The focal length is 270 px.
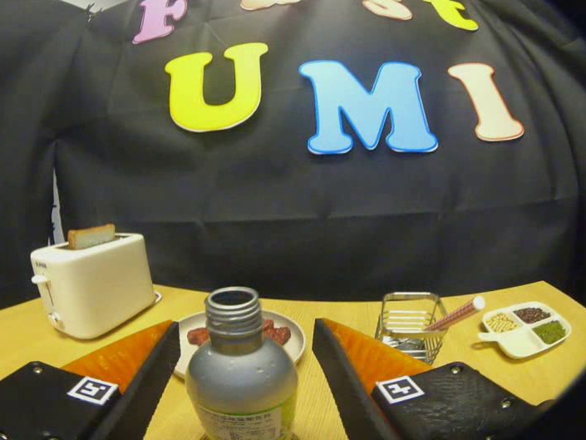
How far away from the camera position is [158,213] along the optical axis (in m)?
0.656

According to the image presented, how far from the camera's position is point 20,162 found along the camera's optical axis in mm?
547

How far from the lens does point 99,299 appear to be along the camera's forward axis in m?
0.322

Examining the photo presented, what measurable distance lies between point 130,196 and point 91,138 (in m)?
0.303

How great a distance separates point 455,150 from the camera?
1.862 feet

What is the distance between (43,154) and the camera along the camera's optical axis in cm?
64.7

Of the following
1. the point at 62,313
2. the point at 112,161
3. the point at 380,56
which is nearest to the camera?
the point at 62,313

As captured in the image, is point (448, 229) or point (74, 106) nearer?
point (448, 229)

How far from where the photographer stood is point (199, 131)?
0.630 meters

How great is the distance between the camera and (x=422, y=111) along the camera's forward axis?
1.872ft

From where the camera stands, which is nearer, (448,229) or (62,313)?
(62,313)

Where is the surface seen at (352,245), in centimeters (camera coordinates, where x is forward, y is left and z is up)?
(61.1, -13.6, -6.7)

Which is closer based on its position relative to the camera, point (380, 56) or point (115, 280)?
point (115, 280)

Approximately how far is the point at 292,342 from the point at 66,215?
89.0 cm

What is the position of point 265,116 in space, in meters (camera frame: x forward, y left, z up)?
(0.612, 0.059, 0.288)

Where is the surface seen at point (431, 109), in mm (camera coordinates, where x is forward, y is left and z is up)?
(567, -360, 309)

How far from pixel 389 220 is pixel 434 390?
0.562 meters

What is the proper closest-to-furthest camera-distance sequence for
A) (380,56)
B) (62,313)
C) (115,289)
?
(62,313), (115,289), (380,56)

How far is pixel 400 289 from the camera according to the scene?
0.607m

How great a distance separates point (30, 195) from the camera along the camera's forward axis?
0.606m

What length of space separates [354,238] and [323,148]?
24.3cm

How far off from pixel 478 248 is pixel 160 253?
0.827m

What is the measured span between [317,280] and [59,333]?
0.550m
